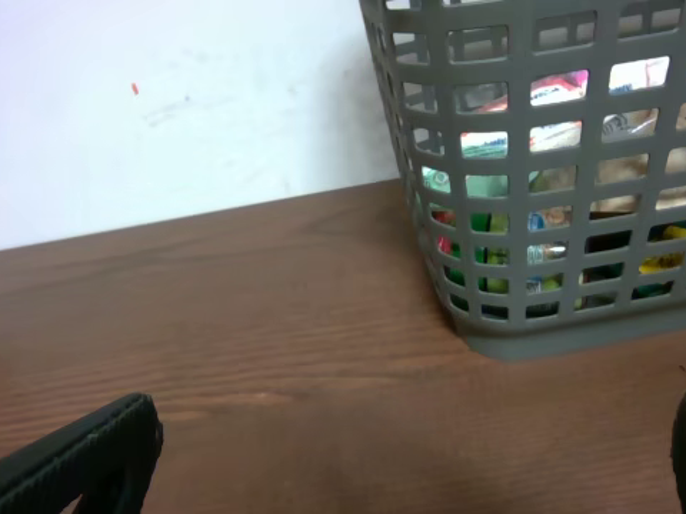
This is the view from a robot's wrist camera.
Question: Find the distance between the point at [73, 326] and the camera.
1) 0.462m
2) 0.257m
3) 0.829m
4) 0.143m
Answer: 1

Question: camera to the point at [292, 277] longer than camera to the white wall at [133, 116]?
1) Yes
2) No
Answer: 2

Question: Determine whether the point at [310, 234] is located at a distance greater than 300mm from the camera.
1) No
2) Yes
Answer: 2

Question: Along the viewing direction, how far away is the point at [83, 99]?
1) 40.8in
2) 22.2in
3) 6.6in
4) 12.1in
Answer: 2

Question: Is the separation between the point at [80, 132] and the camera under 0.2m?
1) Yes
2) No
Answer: 2

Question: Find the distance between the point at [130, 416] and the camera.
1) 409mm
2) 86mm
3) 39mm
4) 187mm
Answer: 2

